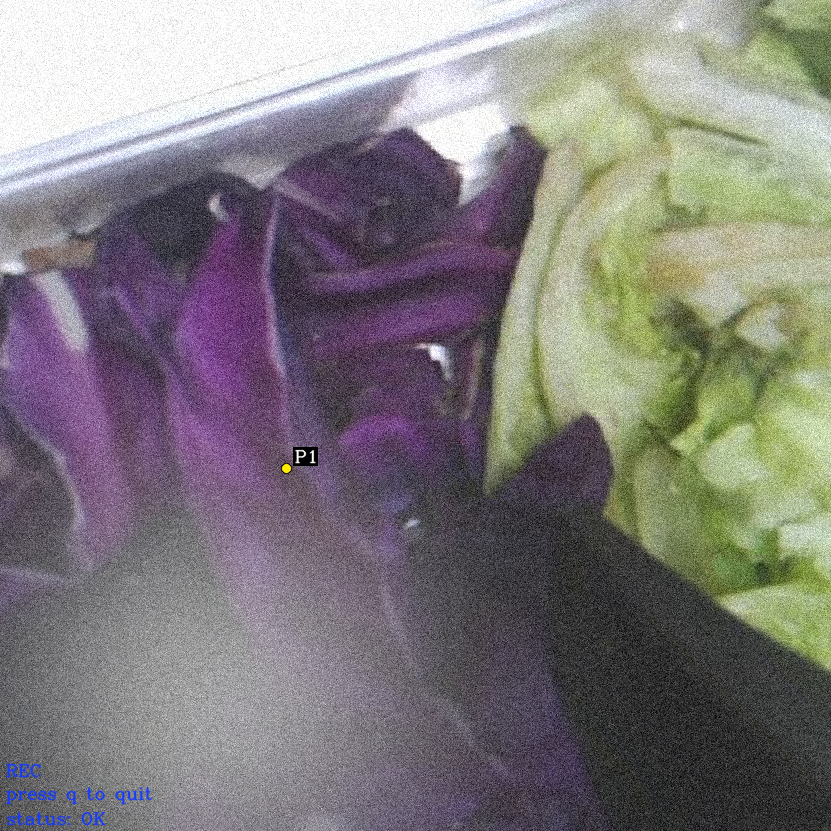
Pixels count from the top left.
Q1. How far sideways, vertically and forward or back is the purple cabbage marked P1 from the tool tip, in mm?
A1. 12 millimetres to the left, then 18 millimetres up, then 3 millimetres back

